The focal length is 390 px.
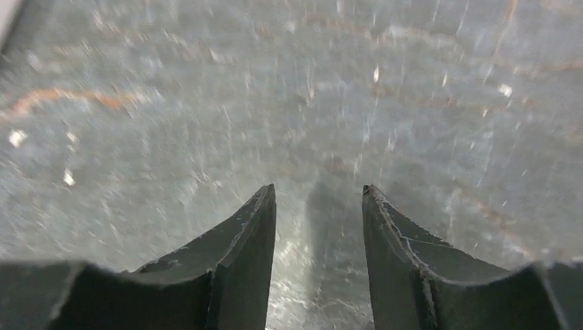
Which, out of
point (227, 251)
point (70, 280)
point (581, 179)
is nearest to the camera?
point (70, 280)

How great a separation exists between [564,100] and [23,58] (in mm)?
303

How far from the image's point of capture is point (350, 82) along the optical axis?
0.19 metres

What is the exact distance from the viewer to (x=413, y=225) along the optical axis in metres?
0.10

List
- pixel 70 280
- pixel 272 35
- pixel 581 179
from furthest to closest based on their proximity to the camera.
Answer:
1. pixel 272 35
2. pixel 581 179
3. pixel 70 280

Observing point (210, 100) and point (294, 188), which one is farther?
point (210, 100)

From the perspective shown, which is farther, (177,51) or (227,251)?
(177,51)

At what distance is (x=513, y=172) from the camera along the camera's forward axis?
0.526 ft

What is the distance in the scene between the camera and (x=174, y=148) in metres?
0.21

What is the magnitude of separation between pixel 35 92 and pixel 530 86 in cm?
27.4

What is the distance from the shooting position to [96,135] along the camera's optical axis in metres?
0.23

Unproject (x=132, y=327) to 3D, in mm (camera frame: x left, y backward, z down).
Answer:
(18, -45, 18)

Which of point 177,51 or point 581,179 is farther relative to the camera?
point 177,51

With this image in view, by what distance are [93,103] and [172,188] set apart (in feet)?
0.24

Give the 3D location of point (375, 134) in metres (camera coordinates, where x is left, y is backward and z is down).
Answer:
(-0.040, -0.180, -0.014)

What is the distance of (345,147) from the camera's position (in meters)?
0.18

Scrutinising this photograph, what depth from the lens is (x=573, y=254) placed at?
15.0 centimetres

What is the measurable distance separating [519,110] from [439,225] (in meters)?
0.06

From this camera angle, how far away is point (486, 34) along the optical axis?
6.76 inches

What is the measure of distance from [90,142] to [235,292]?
0.18 m

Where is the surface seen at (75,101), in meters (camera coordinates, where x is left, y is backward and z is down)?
(0.125, -0.232, -0.037)

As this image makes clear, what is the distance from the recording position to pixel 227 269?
73mm

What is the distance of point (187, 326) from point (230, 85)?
0.16 meters
